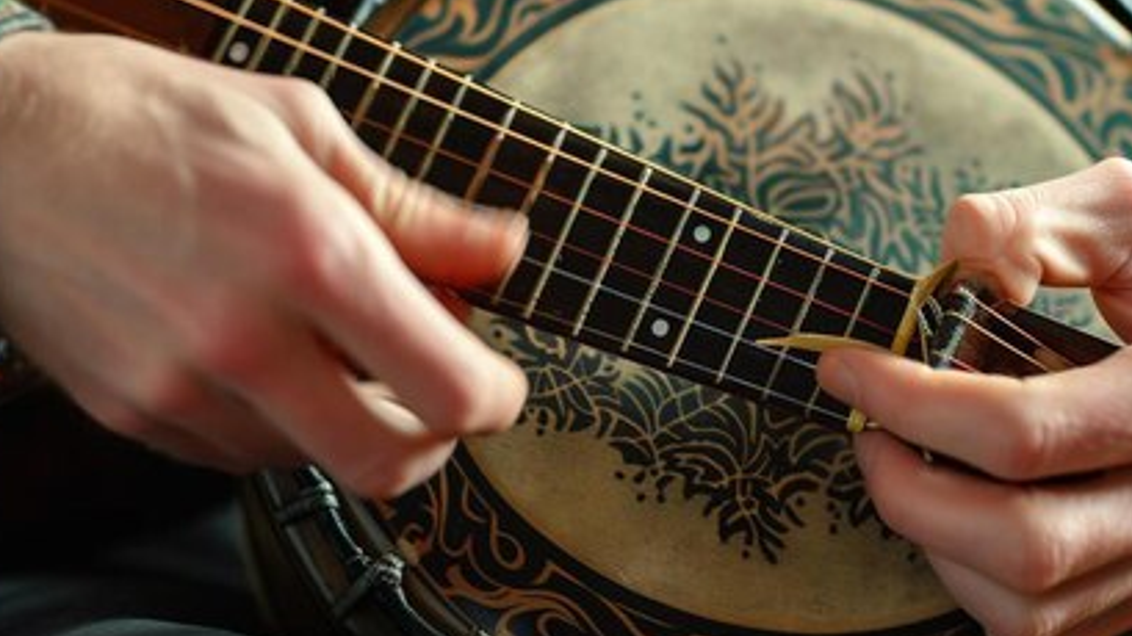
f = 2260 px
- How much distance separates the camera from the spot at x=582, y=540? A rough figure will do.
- 54 centimeters
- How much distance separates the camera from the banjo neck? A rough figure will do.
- 52 centimeters
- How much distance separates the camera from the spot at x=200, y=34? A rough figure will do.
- 53 centimeters
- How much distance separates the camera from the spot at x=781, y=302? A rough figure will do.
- 53 centimeters
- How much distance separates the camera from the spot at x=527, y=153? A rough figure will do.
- 52 centimeters
